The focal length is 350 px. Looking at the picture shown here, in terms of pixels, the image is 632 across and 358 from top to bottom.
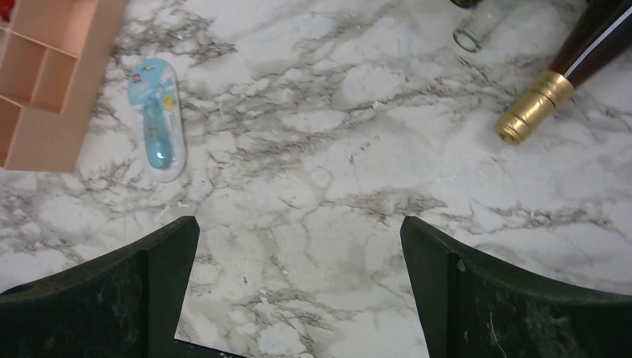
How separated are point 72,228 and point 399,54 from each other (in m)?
0.512

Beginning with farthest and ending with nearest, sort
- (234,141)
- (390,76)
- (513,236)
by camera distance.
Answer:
(234,141), (390,76), (513,236)

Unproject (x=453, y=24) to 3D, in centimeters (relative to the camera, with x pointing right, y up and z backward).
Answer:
(14.3, 16.1, -36.1)

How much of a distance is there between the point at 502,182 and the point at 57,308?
365mm

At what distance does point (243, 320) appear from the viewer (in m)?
0.420

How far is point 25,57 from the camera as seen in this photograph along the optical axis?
1.447 feet

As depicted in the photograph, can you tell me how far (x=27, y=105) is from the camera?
0.424 m

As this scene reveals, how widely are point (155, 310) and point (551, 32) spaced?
0.405 meters

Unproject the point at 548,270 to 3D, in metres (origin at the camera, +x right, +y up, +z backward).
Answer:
(0.223, -0.088, -0.331)

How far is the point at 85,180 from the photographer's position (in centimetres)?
49.7

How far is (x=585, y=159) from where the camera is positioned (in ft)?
1.067

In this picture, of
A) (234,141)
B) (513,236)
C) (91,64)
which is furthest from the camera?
(91,64)

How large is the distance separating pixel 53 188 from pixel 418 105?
53.3cm

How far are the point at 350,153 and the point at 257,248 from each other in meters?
0.158

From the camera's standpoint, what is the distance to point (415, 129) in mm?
369

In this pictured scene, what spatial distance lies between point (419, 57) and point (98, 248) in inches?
19.42

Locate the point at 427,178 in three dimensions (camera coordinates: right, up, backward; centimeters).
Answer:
(11.7, 0.1, -36.5)

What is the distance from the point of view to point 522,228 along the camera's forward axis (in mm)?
338

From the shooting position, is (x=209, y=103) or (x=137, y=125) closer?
(x=209, y=103)

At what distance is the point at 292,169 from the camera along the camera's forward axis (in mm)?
407

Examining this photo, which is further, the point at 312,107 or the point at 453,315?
the point at 312,107

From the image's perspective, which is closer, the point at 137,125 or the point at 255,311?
the point at 255,311

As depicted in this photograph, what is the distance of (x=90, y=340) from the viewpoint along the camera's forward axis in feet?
0.250
